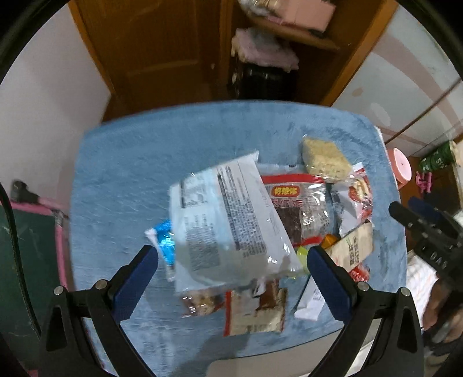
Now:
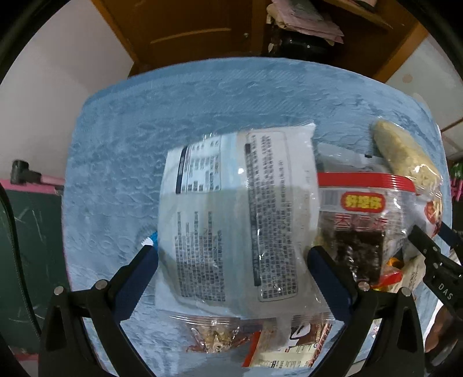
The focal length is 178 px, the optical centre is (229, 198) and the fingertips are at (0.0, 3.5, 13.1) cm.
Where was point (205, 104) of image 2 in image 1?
[180, 142]
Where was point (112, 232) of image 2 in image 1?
[117, 234]
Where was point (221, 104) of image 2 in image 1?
[191, 142]
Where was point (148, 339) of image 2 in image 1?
[146, 322]
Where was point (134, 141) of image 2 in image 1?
[131, 168]
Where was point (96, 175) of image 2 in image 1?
[101, 193]
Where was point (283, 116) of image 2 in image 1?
[232, 147]
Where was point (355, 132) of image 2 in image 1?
[287, 150]
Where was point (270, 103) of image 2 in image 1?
[224, 138]
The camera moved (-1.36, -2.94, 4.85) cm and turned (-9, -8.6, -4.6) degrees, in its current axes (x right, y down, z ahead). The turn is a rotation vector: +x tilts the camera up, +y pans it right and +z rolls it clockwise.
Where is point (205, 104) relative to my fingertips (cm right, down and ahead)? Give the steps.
Same point in image 1: (180, 142)
Lens distortion: too large to triangulate
Depth ≈ 21.4 cm
Right of the camera ≈ -3.3 cm
Down from the camera ≈ -12.5 cm
From the fingertips = (right, down, depth) − fingertips = (-3.3, -12.5, 21.4) − (0.0, 3.5, 13.1) = (-3.3, -16.0, 8.3) cm
If I closed now, would that point be between the fingertips? no
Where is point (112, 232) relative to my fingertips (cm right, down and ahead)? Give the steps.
Same point in image 1: (117, 234)
Lens distortion: too large to triangulate
Depth ≈ 21.3 cm
Right of the camera ≈ -16.8 cm
Down from the camera ≈ 4.9 cm
From the fingertips = (right, down, depth) − fingertips = (-16.8, 4.9, 21.3) − (0.0, 3.5, 13.1) = (-16.8, 1.4, 8.2) cm
If I closed now, would that point be between the fingertips? no
